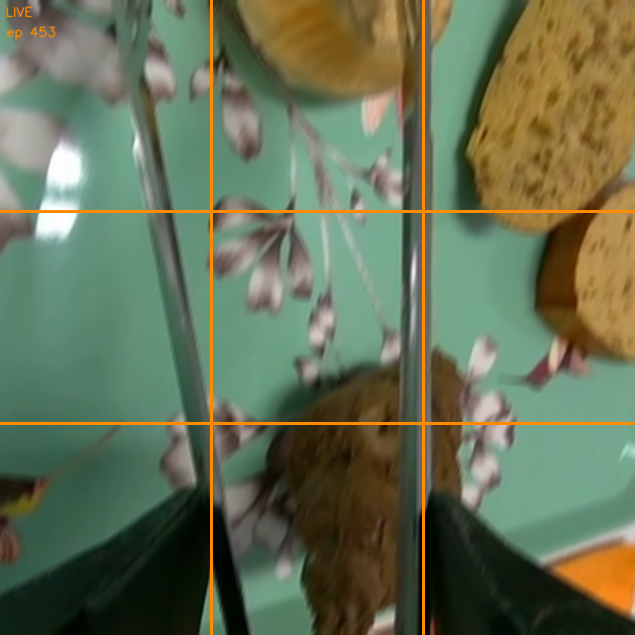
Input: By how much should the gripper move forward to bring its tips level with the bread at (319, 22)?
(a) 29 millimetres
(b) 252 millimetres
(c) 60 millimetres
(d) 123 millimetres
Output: d
